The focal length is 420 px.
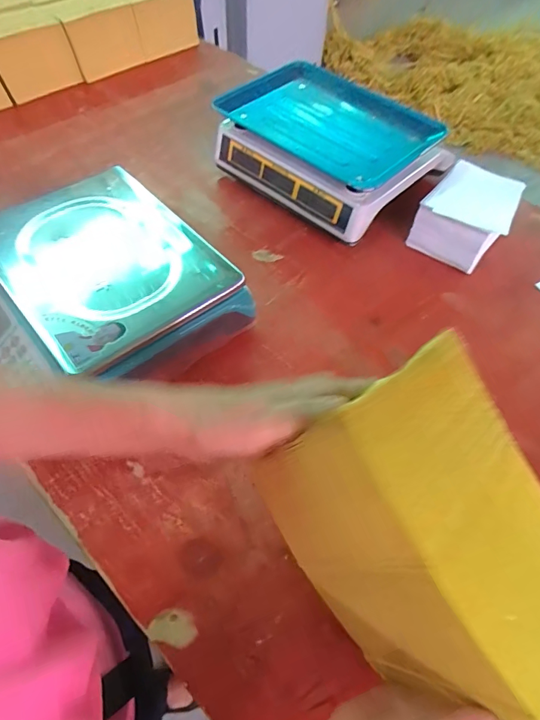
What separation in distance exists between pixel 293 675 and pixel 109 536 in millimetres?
223

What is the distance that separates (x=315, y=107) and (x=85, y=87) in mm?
545

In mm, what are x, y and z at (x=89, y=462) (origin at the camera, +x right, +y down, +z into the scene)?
(-206, 117, 466)

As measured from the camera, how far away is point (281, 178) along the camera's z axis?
711 millimetres

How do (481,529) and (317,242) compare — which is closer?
(481,529)

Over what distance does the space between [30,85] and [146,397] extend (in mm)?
919

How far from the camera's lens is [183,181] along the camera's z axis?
0.798 metres

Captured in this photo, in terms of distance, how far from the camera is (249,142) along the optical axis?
71.7cm

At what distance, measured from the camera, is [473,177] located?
0.677 metres

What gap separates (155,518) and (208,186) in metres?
0.605

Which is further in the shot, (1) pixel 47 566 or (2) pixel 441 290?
(2) pixel 441 290

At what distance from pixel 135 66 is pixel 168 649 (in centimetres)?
119.0

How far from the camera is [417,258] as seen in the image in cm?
69.4

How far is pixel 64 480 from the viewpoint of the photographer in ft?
1.486

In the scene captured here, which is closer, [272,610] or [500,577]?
[500,577]

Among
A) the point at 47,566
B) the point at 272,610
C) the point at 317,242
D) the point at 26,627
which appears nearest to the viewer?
the point at 26,627

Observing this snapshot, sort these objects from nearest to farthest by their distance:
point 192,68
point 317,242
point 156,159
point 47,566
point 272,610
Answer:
point 47,566 < point 272,610 < point 317,242 < point 156,159 < point 192,68

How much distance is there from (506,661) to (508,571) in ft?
0.154

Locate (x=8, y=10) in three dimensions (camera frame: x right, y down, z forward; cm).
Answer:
(-52.2, -69.5, 87.4)

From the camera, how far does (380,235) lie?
704mm

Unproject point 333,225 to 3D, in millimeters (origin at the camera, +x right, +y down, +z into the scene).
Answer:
(101, -211, 672)

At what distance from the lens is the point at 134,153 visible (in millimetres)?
844

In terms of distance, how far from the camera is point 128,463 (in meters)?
0.467
